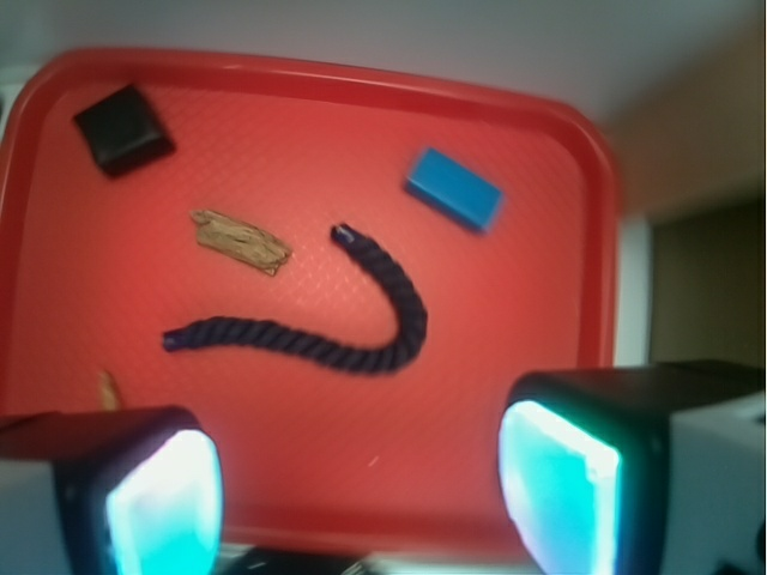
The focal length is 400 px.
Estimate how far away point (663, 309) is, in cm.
27.6
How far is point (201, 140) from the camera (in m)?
0.253
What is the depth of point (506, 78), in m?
0.252
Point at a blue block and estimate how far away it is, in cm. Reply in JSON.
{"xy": [440, 182], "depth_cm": 25.6}
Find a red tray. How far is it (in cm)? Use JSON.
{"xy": [342, 461], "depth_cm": 25.2}
